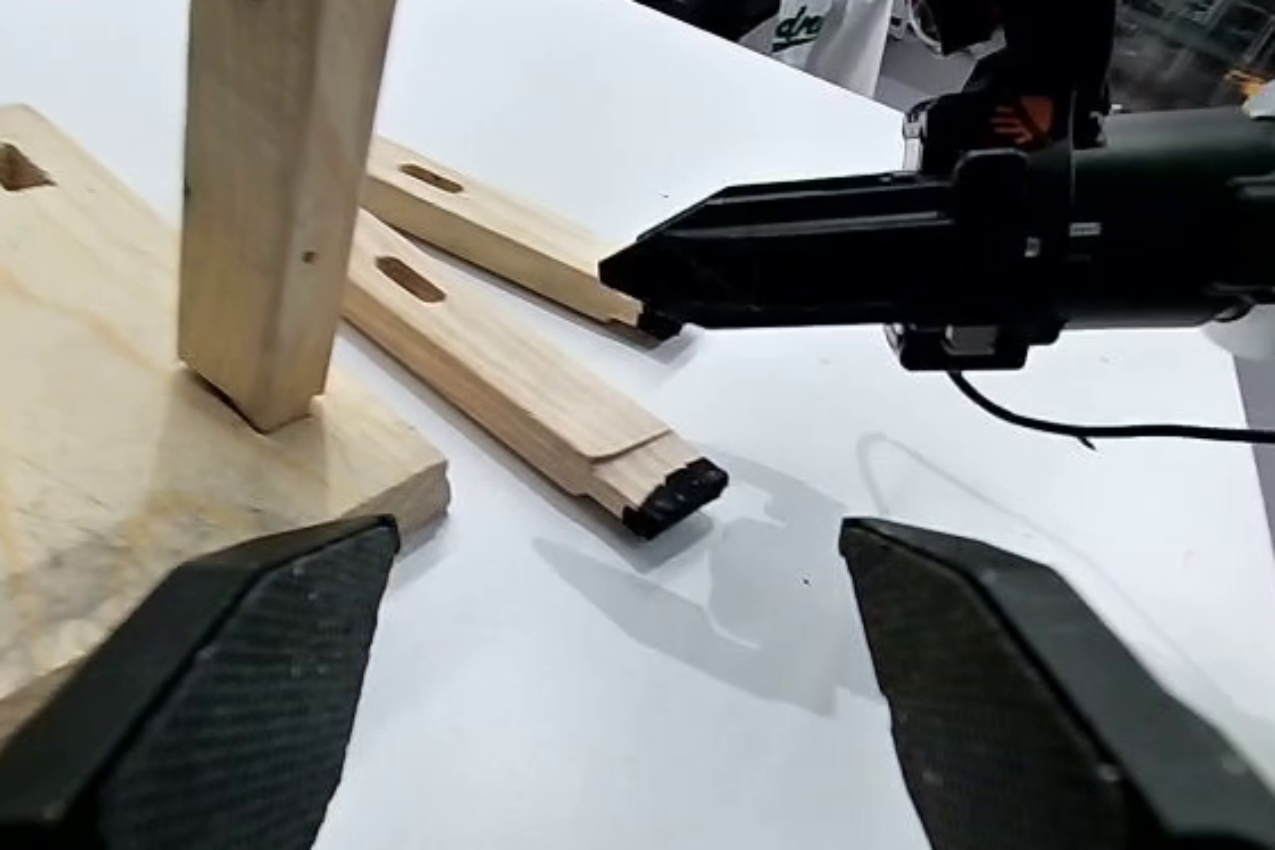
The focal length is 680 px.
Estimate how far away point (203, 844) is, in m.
0.057
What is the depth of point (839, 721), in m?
0.180
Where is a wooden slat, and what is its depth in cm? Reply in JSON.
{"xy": [289, 60], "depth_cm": 11.7}
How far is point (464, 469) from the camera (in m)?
0.212
